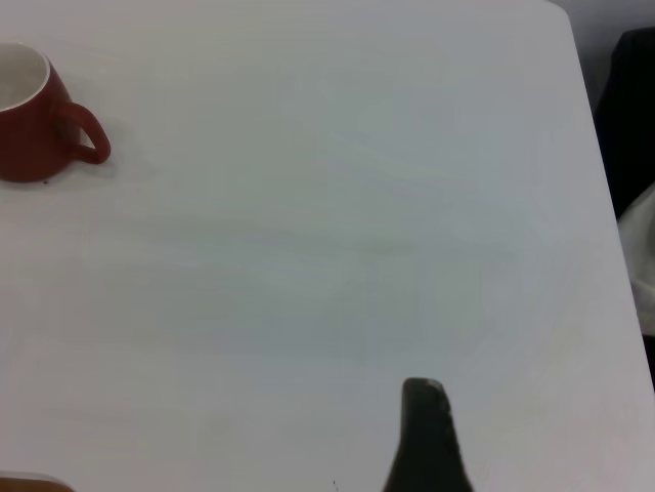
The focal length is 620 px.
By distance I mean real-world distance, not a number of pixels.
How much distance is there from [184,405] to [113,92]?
1.035 feet

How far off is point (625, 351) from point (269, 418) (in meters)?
0.287

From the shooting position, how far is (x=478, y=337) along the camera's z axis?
0.499 meters

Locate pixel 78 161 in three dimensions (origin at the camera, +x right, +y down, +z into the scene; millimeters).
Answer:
(-216, -80, 557)

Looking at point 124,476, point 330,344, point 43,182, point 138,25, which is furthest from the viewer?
point 138,25

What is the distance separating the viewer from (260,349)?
483mm

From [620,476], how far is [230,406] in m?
0.287

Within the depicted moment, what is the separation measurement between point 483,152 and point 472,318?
174 millimetres

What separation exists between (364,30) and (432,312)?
0.328 metres

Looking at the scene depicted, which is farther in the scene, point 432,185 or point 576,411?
point 432,185

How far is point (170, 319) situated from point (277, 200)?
0.141 metres

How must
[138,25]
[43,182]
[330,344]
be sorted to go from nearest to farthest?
[330,344], [43,182], [138,25]

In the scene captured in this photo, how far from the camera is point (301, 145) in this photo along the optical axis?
1.915 ft

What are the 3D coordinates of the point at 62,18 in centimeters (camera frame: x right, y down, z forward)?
(-26.5, -23.8, 64.3)

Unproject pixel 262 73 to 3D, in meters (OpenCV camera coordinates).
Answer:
(-0.059, -0.178, 0.625)

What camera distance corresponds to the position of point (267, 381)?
1.546ft

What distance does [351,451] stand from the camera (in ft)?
1.476

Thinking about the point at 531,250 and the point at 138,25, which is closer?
the point at 531,250

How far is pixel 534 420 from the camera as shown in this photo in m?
0.469

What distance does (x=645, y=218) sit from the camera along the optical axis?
27.29 inches

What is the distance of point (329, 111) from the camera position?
23.89 inches

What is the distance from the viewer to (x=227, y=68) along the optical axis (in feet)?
2.054

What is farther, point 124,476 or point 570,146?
point 570,146
